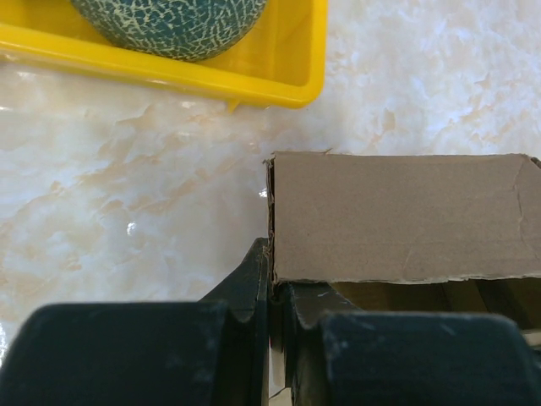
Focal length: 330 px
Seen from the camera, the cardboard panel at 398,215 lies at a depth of 11 cm.
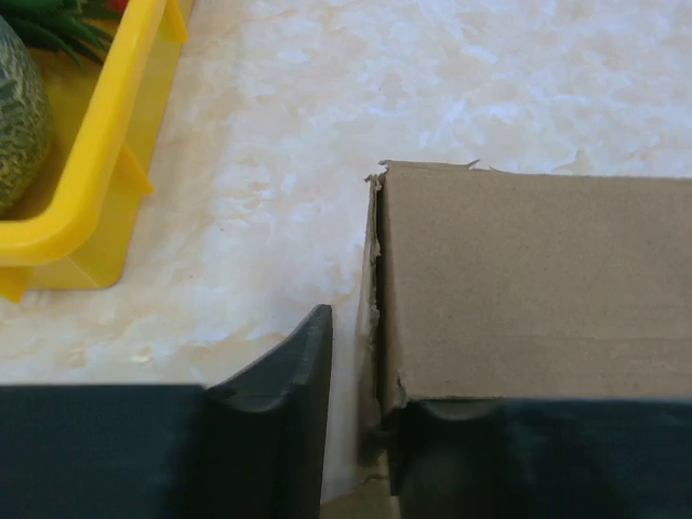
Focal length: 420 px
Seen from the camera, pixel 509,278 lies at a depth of 9 cm.
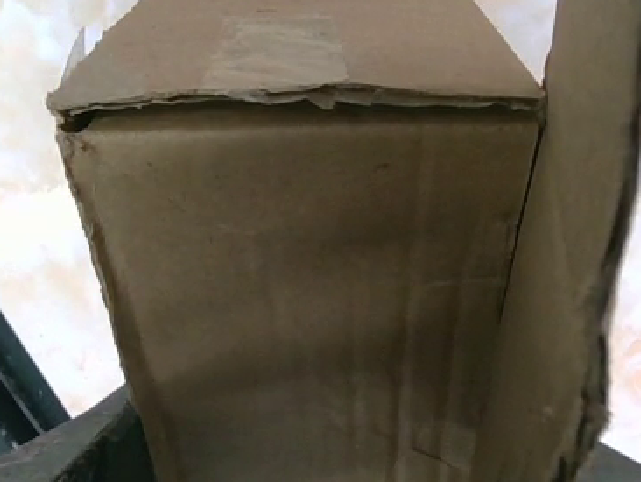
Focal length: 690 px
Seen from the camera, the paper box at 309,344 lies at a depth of 10 cm.
